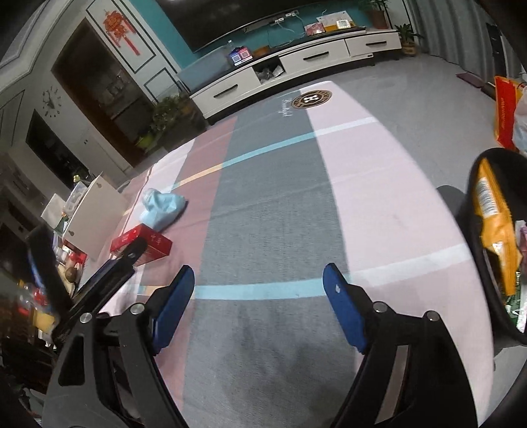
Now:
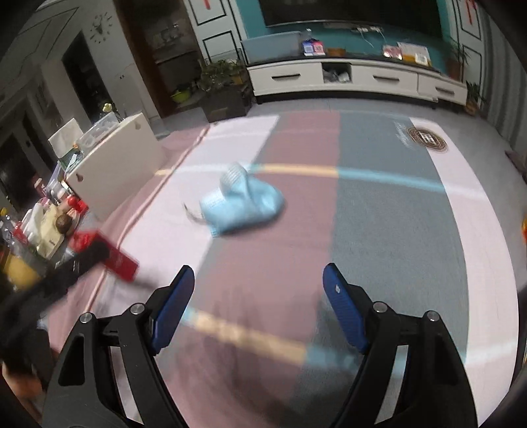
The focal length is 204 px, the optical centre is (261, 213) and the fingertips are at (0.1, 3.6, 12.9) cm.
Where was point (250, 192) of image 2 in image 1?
[158, 203]
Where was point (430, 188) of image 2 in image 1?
[300, 140]
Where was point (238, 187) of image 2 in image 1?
[151, 202]
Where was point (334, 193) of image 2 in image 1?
[218, 180]
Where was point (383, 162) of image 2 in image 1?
[259, 140]
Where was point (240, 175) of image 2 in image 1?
[151, 195]
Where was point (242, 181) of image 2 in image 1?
[152, 197]
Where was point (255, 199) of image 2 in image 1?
[163, 206]
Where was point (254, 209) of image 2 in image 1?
[162, 212]
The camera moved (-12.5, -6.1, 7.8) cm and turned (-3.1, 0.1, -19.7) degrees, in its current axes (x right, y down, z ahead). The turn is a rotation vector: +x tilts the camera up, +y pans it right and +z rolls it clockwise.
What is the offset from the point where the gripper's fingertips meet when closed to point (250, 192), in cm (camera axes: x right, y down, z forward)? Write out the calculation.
Same point in image 1: (158, 203)
Lens distortion: too large to triangulate
Depth by eye ≈ 18.6 cm
Right of the camera = (x − centre x) × depth ÷ focal length = (250 − 261) × 18.6 ÷ 204 = -1.0 cm
Down from the camera = (y − centre y) × depth ÷ focal length = (192 − 213) × 18.6 ÷ 204 = -1.9 cm
Offset = (right, down, depth) − fingertips = (-1.0, -1.9, 18.6) − (0.1, 3.6, 12.9) = (-1.1, -5.5, 5.7) cm
Between the fingers? no
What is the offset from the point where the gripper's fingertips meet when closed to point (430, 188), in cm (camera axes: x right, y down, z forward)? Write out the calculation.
Same point in image 1: (300, 140)
Lens distortion: too large to triangulate
Depth by eye ≈ 18.6 cm
Right of the camera ≈ 21.2 cm
Down from the camera ≈ -3.1 cm
Offset = (right, down, depth) − fingertips = (21.2, -3.1, 18.6) − (0.1, 3.6, 12.9) = (21.1, -6.7, 5.7) cm
Between the fingers? no
